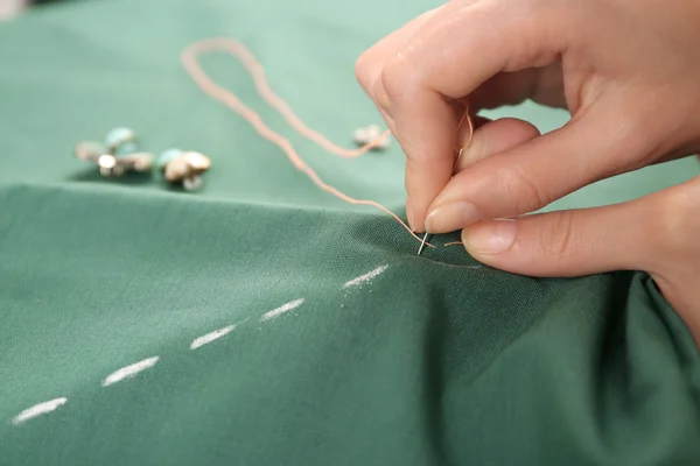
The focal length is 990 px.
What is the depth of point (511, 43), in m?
0.222
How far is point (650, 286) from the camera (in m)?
0.230
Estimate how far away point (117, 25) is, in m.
0.415
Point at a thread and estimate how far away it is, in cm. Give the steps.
Position in the image: (284, 112)
Opposite edges: (186, 49), (431, 245)
Apparent span = √((431 - 186)² + (245 - 49)²) = 314 px
Actual span ≈ 11.5 cm
Distance from the camera = focal length × actual span / apparent span = 990 × 11.5 / 314 = 36.3 cm
